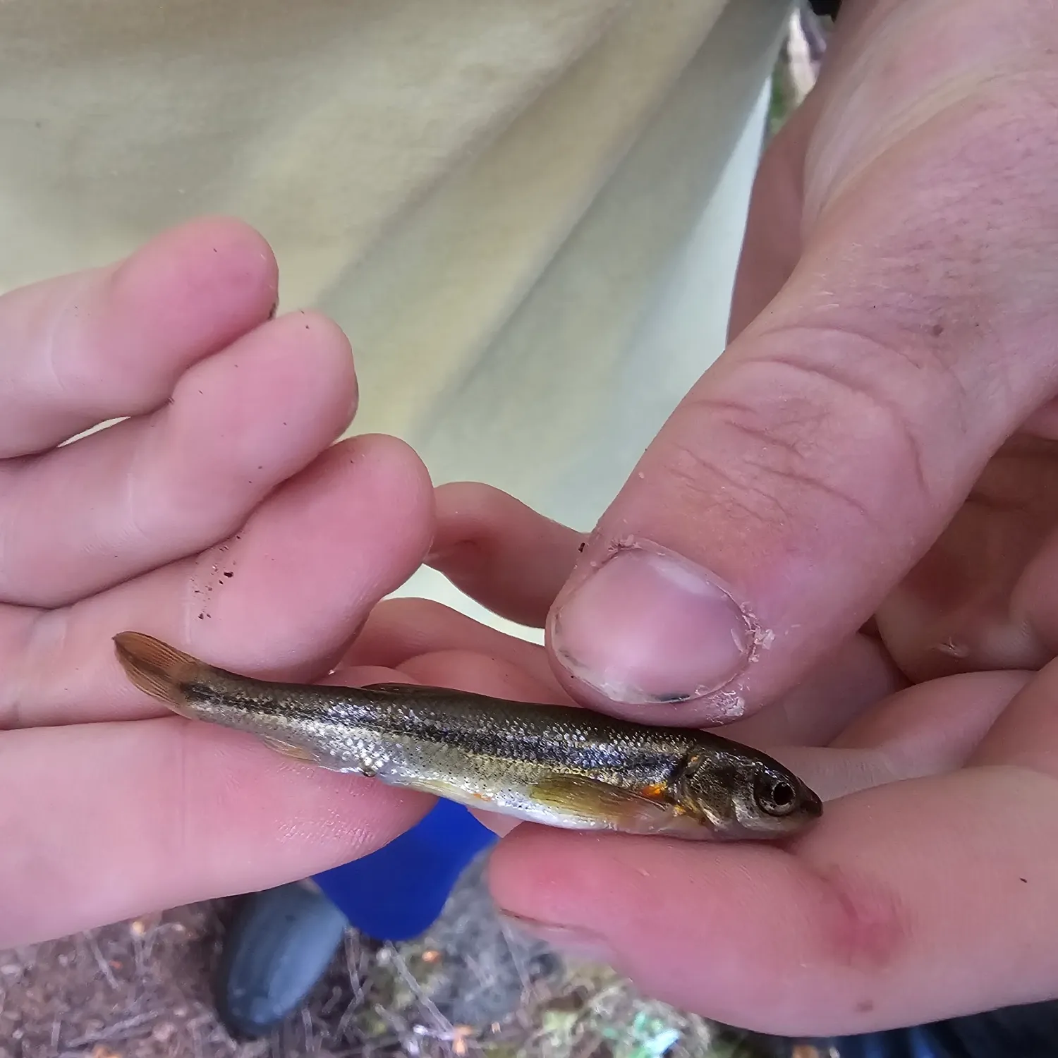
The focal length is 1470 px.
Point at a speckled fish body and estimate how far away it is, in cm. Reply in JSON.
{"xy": [496, 749], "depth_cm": 12.5}
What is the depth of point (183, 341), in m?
0.129
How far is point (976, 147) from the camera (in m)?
0.120
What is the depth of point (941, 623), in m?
0.158
